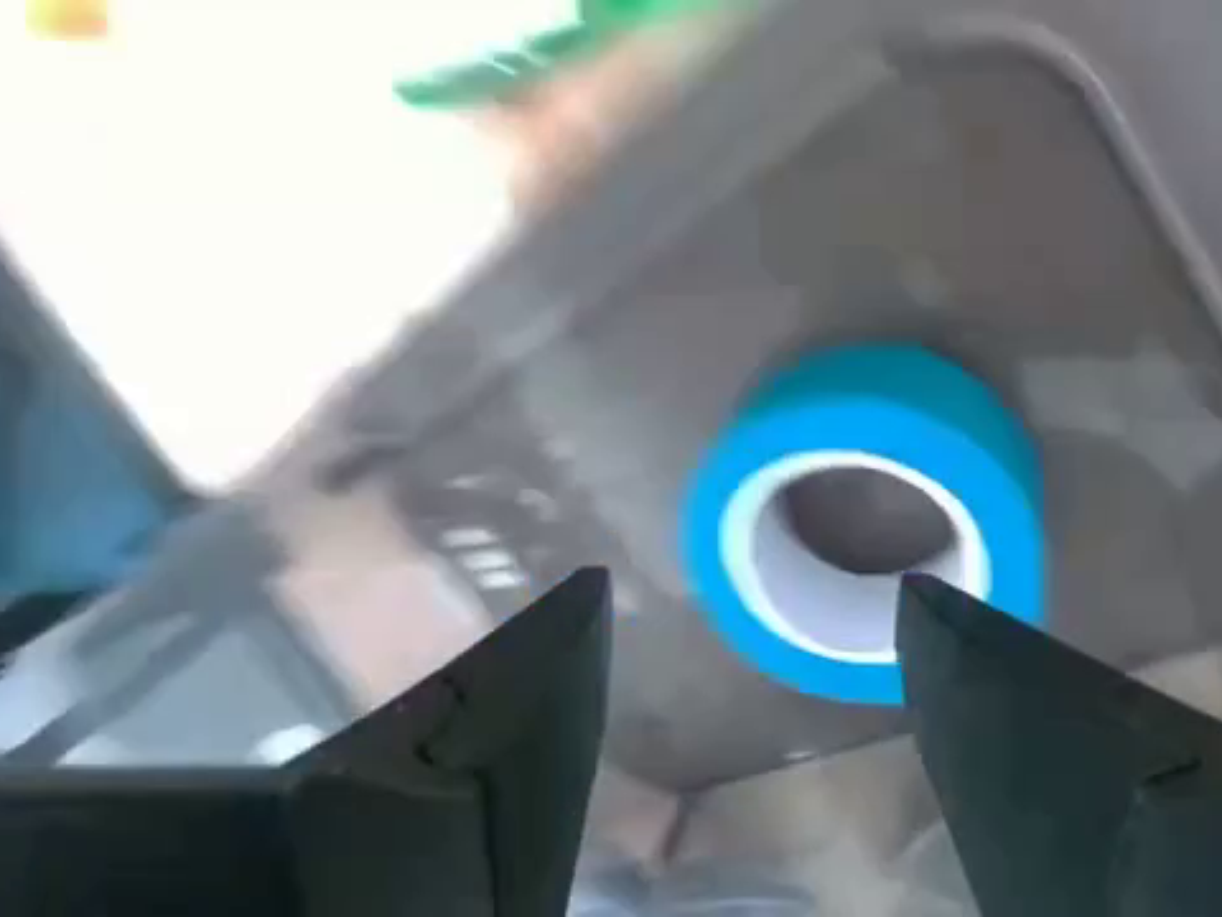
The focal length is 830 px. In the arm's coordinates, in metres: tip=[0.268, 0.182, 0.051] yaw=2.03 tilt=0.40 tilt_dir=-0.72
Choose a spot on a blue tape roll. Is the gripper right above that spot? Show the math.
Blue tape roll: pixel (884, 408)
Spot straight below the gripper: (818, 479)
Offset right in the image ≈ 0.009 m
Offset up in the image ≈ 0.013 m
Image right, in the arm's axes = (cos(yaw), sin(yaw)) = (cos(2.03), sin(2.03)) = (-0.443, 0.896)
Image up, in the arm's axes = (-sin(yaw), cos(yaw)) = (-0.896, -0.443)
Move = offset right · image right + offset up · image up = 0.009 · (-0.443, 0.896) + 0.013 · (-0.896, -0.443) = (-0.016, 0.002) m
New position = tip + move = (0.268, 0.182) + (-0.016, 0.002) = (0.252, 0.184) m
Distance to move = √((-0.016)² + 0.002²) = 0.016 m
Lined up (within 0.02 m)? 0.016 < 0.02, so yes
